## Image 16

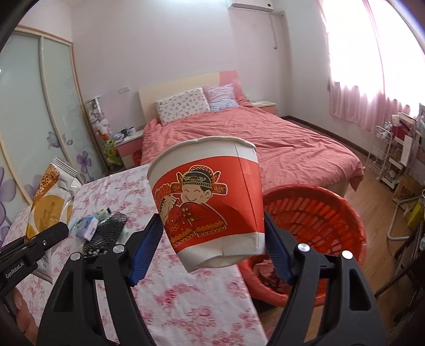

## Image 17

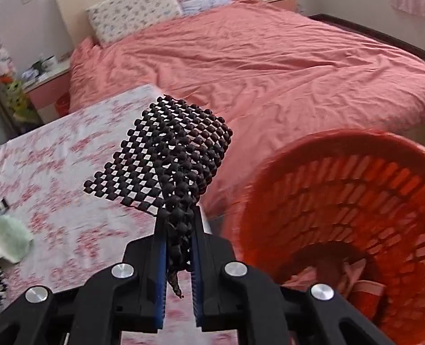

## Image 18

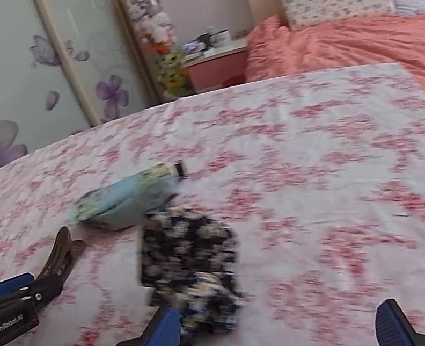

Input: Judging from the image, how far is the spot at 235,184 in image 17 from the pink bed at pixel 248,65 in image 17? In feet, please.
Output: 2.1
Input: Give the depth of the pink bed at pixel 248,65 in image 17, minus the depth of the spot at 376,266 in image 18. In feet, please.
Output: 3.0
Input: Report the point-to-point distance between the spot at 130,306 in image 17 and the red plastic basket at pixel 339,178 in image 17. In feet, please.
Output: 1.2
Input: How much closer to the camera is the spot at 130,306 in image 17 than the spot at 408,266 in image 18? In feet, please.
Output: 0.3
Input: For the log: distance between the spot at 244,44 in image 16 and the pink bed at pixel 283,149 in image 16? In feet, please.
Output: 7.1
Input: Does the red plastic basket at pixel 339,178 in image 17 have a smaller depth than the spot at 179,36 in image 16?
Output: Yes
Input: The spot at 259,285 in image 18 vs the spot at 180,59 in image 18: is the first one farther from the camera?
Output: No
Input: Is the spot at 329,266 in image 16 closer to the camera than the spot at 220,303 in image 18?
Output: Yes
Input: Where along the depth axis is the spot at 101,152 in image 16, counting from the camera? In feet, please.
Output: 7.0
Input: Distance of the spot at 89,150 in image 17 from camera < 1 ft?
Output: No
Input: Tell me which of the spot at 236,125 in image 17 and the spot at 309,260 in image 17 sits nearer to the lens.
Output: spot at 309,260 in image 17
